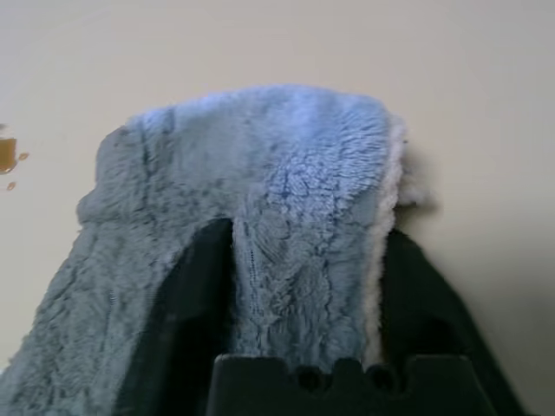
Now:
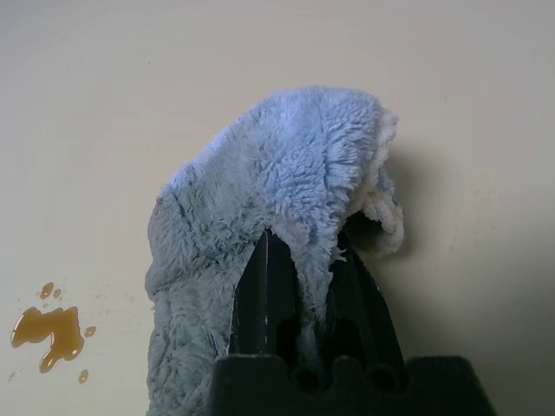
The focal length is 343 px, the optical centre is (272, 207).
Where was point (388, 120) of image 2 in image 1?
moved
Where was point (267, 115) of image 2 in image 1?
moved
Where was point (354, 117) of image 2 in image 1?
moved
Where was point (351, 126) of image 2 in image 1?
moved
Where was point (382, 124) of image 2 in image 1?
moved
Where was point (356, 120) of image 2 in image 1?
moved
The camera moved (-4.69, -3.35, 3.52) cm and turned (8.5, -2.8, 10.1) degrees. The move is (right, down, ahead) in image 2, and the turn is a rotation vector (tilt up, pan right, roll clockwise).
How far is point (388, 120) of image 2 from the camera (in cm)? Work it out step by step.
In image 1: it moved, so can't triangulate
Depth: about 10.6 cm
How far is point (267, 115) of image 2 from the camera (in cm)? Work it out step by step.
In image 1: it moved, so can't triangulate
Depth: about 11.6 cm
